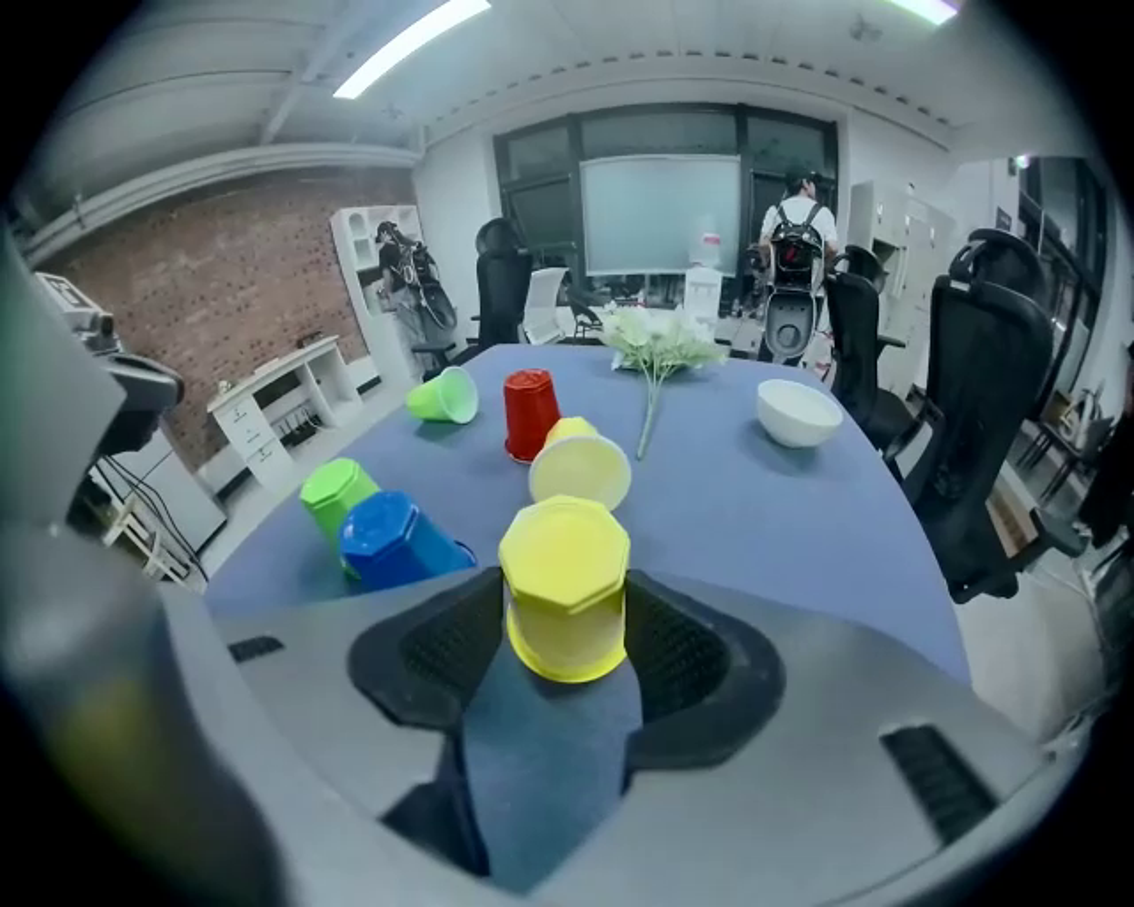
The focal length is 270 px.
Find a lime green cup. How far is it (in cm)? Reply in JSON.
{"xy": [450, 397], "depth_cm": 33.0}
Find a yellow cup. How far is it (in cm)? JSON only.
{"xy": [564, 553], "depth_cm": 10.4}
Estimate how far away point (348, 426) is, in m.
2.032
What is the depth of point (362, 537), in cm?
11.7
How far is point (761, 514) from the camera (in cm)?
19.4
